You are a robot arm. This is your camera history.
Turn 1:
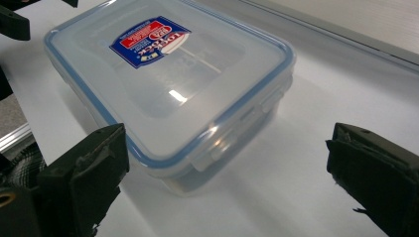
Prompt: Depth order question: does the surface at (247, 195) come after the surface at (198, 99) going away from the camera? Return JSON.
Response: {"estimate": true}

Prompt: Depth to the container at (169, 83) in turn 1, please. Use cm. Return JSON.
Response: {"estimate_cm": 14.2}

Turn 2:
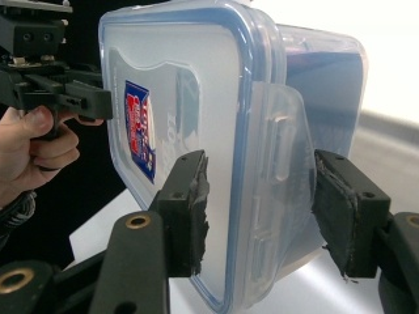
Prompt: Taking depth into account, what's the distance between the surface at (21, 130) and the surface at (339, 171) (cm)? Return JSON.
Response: {"estimate_cm": 27.9}

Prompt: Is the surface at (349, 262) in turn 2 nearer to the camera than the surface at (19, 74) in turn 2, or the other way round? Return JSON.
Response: {"estimate": "surface at (349, 262) in turn 2"}

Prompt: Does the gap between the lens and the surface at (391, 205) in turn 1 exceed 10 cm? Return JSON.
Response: {"estimate": false}

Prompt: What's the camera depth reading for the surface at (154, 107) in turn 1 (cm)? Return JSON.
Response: {"estimate_cm": 13.3}

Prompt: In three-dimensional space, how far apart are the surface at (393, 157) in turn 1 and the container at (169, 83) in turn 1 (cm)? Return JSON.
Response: {"estimate_cm": 11.8}

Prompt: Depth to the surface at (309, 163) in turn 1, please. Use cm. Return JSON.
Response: {"estimate_cm": 16.6}

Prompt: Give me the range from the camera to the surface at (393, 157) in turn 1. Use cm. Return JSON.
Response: {"estimate_cm": 6.6}

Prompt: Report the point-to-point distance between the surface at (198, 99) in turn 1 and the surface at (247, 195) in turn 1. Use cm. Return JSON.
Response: {"estimate_cm": 8.2}

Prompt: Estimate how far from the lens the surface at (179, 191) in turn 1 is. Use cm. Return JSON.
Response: {"estimate_cm": 16.8}

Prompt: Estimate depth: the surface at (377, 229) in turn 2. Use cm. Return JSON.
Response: {"estimate_cm": 7.0}

